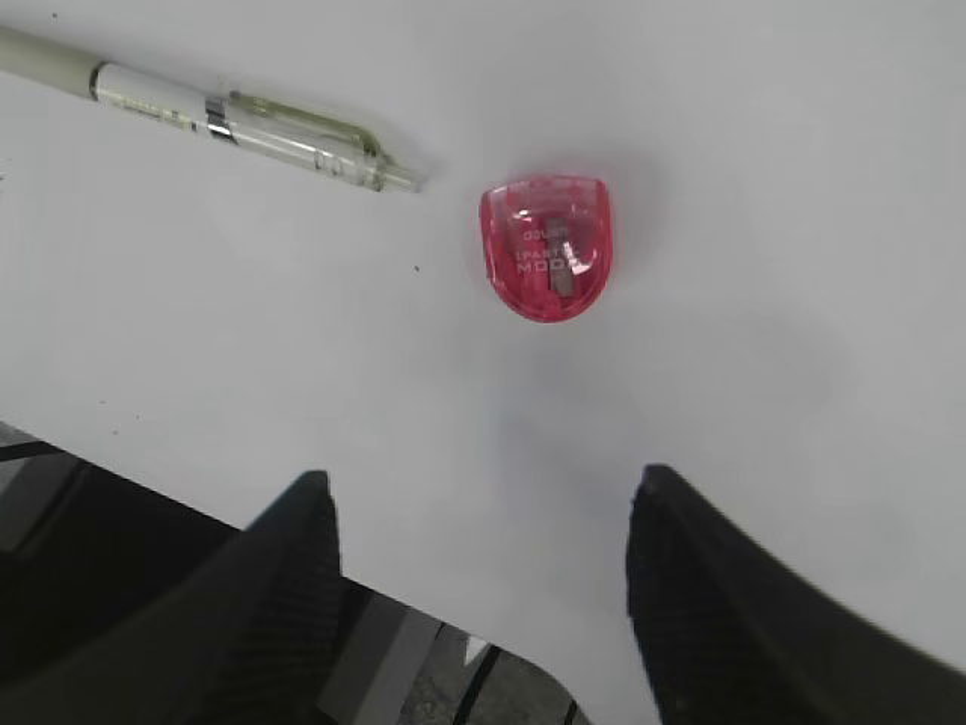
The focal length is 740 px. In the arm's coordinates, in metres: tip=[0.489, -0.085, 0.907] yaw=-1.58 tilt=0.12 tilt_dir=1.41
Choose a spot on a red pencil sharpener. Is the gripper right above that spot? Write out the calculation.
Red pencil sharpener: pixel (548, 248)
Going straight down, the gripper lands at: (511, 286)
Gap right in the image ≈ 0.011 m
Gap up in the image ≈ 0.011 m
Image right, in the arm's axes = (cos(yaw), sin(yaw)) = (cos(-1.58), sin(-1.58)) = (-0.009, -1.000)
Image up, in the arm's axes = (-sin(yaw), cos(yaw)) = (1.000, -0.009)
Move = gap right * image right + gap up * image up = 0.011 * (-0.009, -1.000) + 0.011 * (1.000, -0.009) = (0.011, -0.011) m
Goal = tip + move = (0.489, -0.085) + (0.011, -0.011) = (0.500, -0.096) m
Distance to move = sqrt(0.011^2 + (-0.011)^2) = 0.016 m
Lined up (within 0.02 m)? 0.016 < 0.02, so yes
